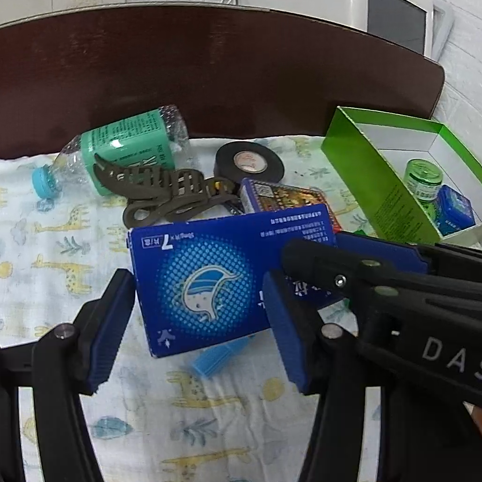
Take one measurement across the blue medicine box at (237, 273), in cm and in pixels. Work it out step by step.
True size ≈ 5.0 cm
Edges: (227, 216), (248, 334)
Size in the image = √((248 - 227)² + (334 - 216)²) = 120 px
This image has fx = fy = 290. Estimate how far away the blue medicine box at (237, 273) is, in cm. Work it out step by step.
Depth = focal length × true size / size in the image = 290 × 5.0 / 120 = 12.1 cm
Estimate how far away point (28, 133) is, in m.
0.246
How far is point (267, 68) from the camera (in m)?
0.267
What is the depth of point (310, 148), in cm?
34.7
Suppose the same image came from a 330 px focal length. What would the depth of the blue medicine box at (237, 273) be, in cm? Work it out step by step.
Depth = focal length × true size / size in the image = 330 × 5.0 / 120 = 13.8 cm
